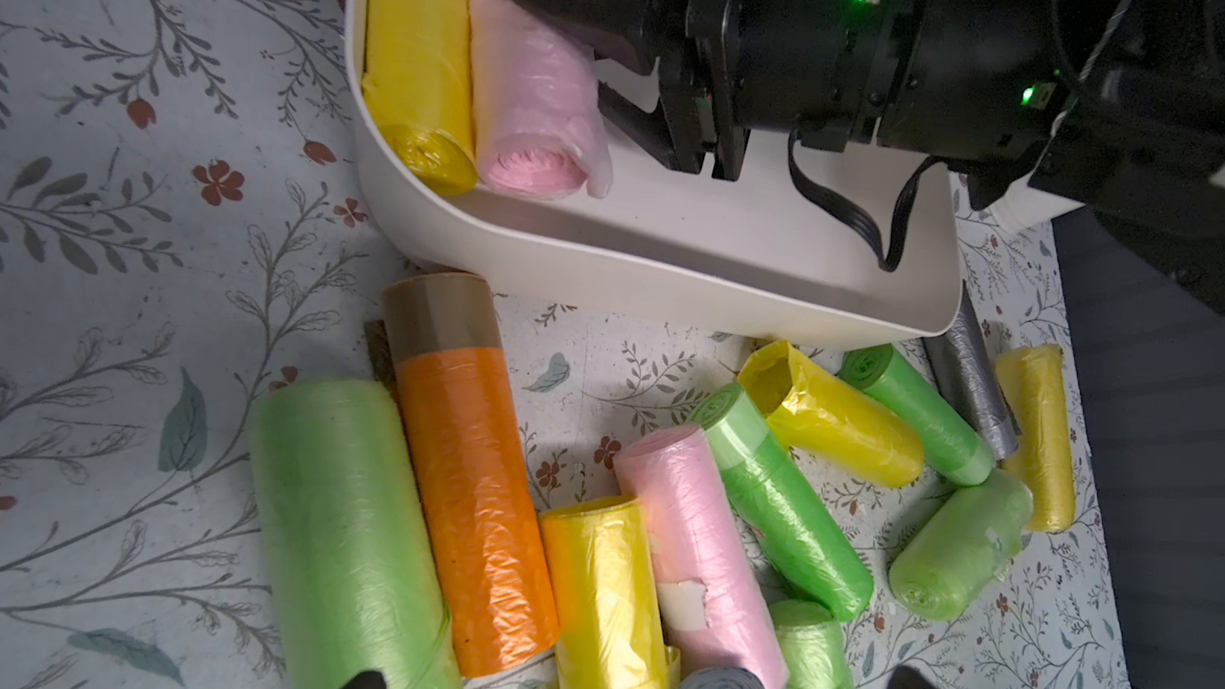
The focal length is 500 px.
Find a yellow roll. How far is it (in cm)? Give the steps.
Location: (822, 416)
Opposite edges: (811, 450), (853, 388)
Span in pixels = √((853 − 811)² + (450 − 388)²) = 75 px
Real span ≈ 4.4 cm
Depth = focal length × real span / span in pixels = 500 × 4.4 / 75 = 29.3 cm
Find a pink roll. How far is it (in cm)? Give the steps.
Location: (535, 84)
Opposite edges: (473, 84), (595, 78)
Span in pixels = √((595 − 473)² + (84 − 78)²) = 122 px
Real span ≈ 5.1 cm
Depth = focal length × real span / span in pixels = 500 × 5.1 / 122 = 20.9 cm
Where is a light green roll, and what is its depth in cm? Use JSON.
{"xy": [361, 611], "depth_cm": 16.2}
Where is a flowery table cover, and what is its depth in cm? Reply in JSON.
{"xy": [158, 267], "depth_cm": 18.4}
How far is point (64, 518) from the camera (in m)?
0.16
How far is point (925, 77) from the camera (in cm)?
16.3
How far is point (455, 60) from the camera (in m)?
0.20
